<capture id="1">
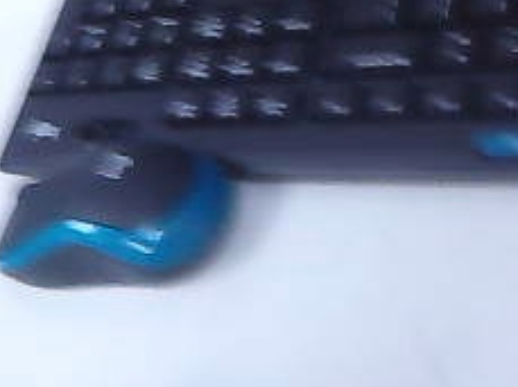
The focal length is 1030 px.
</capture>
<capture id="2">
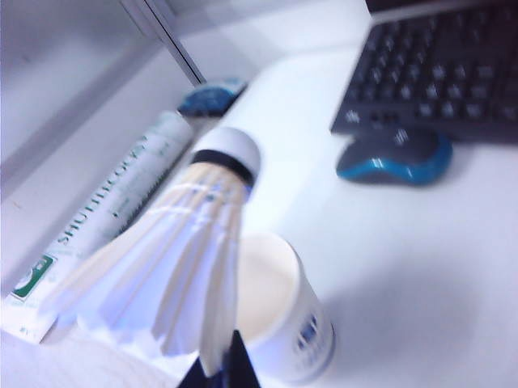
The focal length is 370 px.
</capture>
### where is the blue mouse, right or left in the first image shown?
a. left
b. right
a. left

